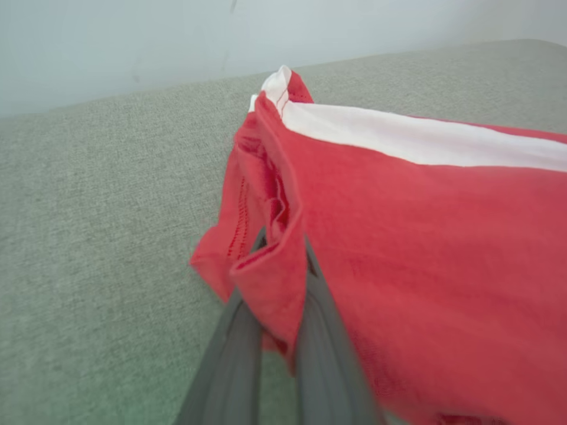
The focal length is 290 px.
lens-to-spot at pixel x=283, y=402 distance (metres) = 0.10
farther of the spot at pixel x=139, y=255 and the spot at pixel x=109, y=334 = spot at pixel x=139, y=255
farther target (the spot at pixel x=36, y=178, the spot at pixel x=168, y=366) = spot at pixel x=36, y=178
